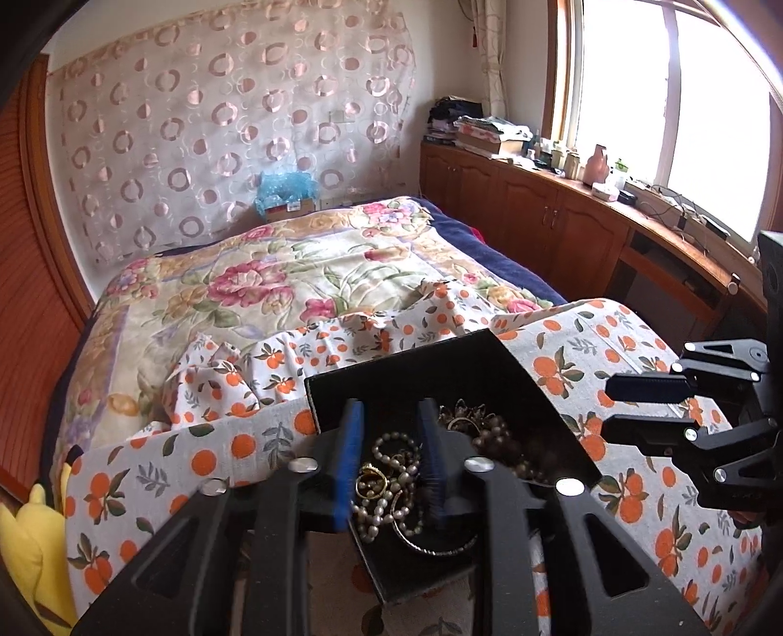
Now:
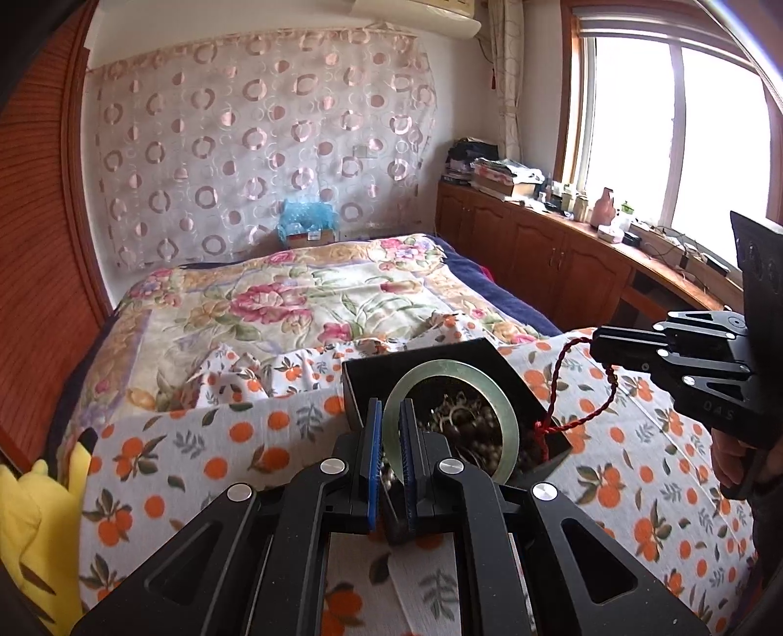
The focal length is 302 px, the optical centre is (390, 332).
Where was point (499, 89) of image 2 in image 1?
[482, 46]
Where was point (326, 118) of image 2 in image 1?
[299, 85]
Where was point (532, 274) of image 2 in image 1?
[524, 233]
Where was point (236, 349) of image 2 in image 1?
[215, 337]
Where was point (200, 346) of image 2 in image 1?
[179, 339]
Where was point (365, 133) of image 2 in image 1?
[341, 97]
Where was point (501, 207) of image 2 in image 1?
[489, 165]
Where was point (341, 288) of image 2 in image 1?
[323, 260]
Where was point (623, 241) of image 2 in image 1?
[618, 199]
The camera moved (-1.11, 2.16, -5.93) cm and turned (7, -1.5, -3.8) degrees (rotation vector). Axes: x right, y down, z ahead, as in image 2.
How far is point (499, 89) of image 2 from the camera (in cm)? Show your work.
Same point in image 1: (482, 46)
Lens distortion: too large to triangulate
Depth: about 147.0 cm
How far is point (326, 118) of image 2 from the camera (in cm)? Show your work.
Same point in image 1: (299, 85)
Lens distortion: too large to triangulate
Depth: about 149.0 cm
